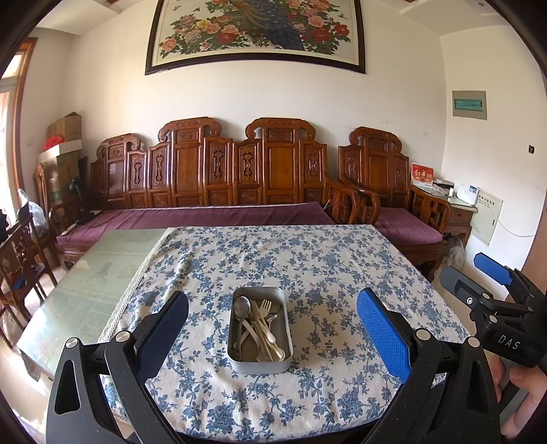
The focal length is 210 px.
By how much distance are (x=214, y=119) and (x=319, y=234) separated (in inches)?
46.86

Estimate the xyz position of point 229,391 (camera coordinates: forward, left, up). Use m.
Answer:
(0.301, 0.081, -0.294)

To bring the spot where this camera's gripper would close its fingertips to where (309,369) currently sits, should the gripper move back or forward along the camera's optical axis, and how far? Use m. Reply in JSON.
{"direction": "forward", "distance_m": 0.223}

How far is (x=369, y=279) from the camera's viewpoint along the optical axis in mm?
611

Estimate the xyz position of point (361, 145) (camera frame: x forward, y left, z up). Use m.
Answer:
(1.491, -0.711, 0.705)

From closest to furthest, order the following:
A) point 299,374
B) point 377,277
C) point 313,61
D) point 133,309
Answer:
point 299,374
point 133,309
point 377,277
point 313,61

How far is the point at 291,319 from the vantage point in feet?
1.57

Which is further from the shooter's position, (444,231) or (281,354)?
(444,231)

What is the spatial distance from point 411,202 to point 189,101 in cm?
200.7

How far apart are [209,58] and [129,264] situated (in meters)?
1.55

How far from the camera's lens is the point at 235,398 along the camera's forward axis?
28.9cm

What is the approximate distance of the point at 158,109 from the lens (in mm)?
1296

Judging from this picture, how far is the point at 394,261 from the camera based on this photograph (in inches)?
27.37

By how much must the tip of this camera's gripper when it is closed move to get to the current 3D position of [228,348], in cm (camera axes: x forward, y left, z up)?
(22.0, 8.4, -18.7)

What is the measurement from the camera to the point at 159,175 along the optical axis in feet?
4.73

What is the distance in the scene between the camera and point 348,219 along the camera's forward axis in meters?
1.10

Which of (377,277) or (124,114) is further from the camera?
(124,114)

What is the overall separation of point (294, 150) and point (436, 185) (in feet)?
4.61

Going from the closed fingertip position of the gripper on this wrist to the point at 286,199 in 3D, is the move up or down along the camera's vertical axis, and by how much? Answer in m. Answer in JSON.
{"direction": "up", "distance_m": 0.279}

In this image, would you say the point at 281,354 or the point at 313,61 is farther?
the point at 313,61

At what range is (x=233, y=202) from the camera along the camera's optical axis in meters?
1.53

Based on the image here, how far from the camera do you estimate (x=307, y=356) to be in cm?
38.1

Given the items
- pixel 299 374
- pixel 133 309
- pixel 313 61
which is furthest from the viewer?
pixel 313 61

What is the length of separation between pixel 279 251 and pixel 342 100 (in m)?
1.38

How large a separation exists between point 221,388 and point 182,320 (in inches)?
12.62

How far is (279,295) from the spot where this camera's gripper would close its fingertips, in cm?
39.3

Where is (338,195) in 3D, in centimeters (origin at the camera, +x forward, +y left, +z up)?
(125.0, -40.6, 23.0)
